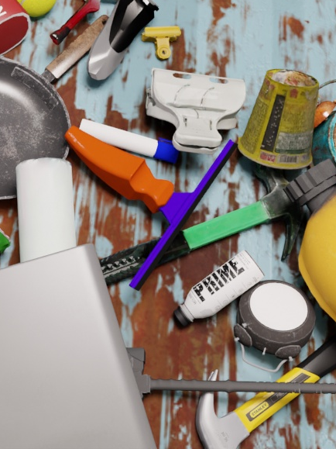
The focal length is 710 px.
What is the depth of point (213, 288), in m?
0.832
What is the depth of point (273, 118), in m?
0.865
